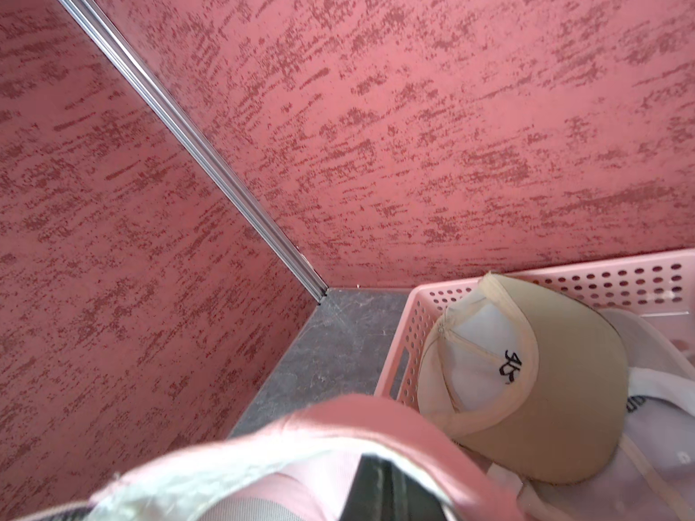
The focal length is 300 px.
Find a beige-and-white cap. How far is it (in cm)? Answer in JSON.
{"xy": [524, 360], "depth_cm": 34.7}
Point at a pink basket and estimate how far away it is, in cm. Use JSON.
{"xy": [679, 288], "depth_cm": 32.4}
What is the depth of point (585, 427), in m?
0.29
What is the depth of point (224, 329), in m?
0.66
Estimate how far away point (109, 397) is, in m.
0.51
